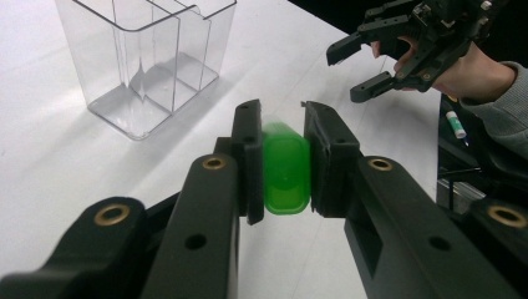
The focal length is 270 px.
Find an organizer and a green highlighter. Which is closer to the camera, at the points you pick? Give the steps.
Organizer: pixel (147, 45), depth ≈ 16.7 cm
Green highlighter: pixel (287, 147), depth ≈ 9.7 cm
Comparison: 9.7 < 16.7
Answer: green highlighter
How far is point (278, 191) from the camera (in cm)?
9.9
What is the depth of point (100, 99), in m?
0.21
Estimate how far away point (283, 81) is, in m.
0.34
